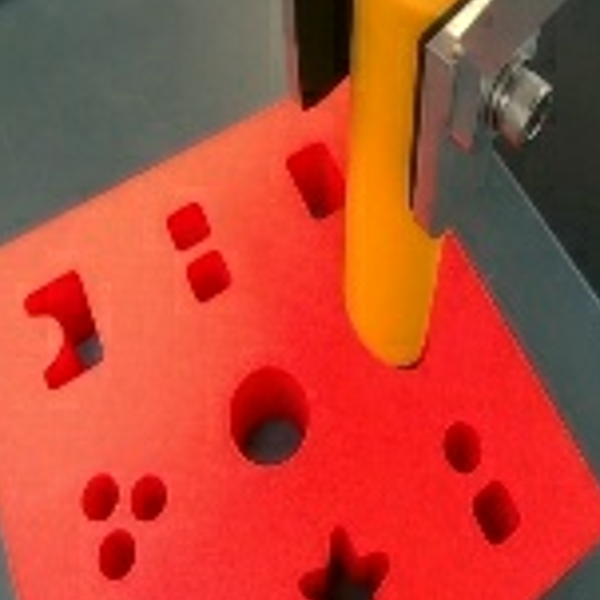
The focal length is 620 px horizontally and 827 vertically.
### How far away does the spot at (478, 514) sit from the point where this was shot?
About 28.9 cm.

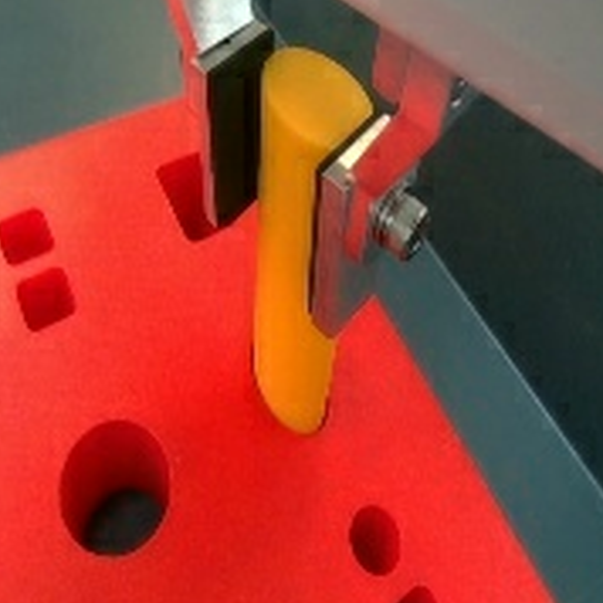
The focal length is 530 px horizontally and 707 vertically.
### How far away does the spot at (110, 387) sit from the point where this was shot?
About 18.1 cm.

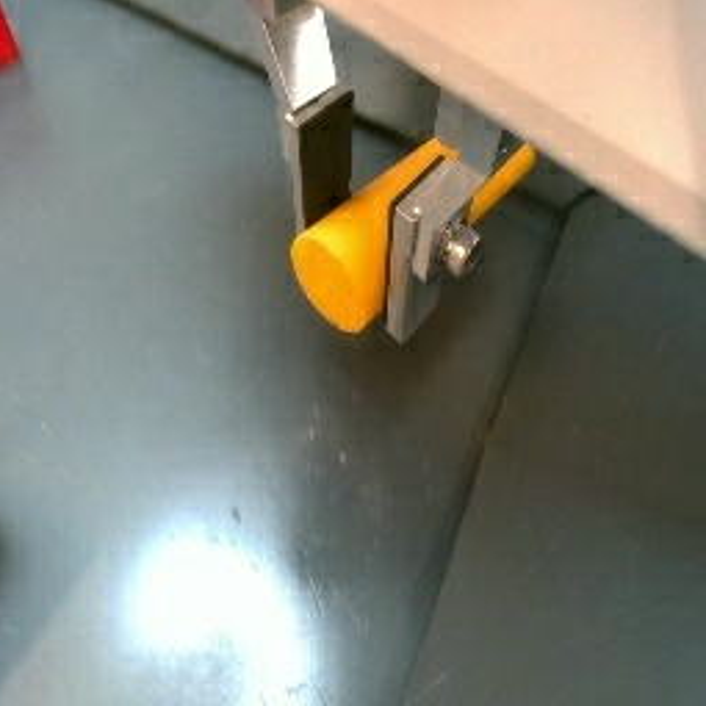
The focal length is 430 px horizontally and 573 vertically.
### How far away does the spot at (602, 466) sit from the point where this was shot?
About 11.2 cm.

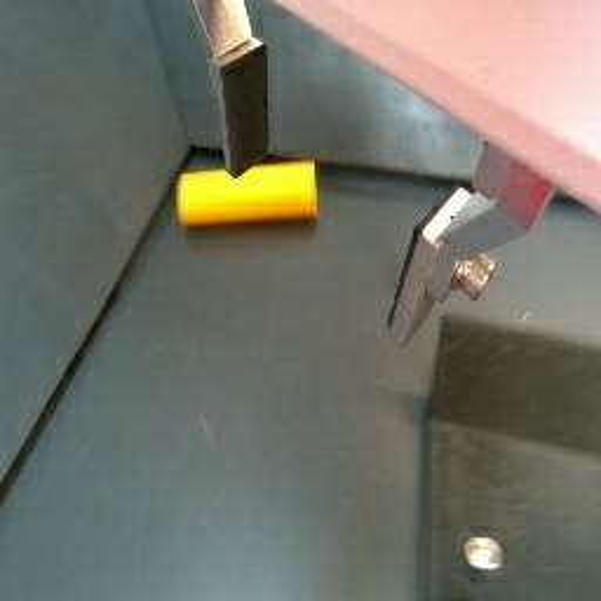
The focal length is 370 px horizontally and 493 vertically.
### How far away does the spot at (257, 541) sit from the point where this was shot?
About 17.2 cm.

